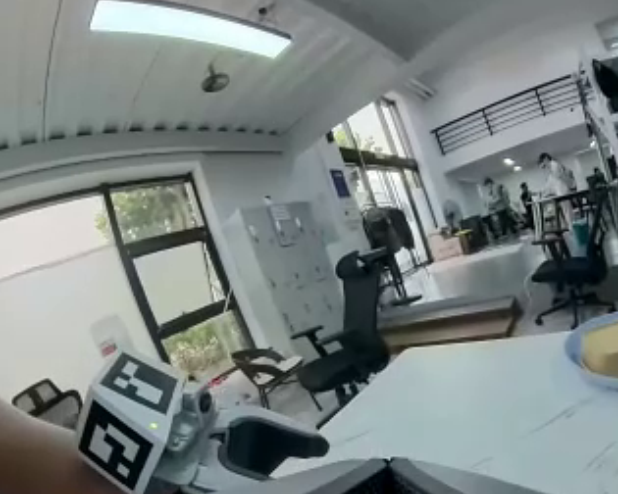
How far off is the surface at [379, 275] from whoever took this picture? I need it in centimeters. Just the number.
183.7

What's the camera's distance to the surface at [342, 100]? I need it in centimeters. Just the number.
330.2

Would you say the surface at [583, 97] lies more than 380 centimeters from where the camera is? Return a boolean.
False

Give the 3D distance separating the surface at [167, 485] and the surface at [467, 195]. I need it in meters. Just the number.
6.243

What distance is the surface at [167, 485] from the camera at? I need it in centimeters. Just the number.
16.9

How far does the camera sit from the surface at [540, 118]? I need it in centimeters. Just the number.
459.4

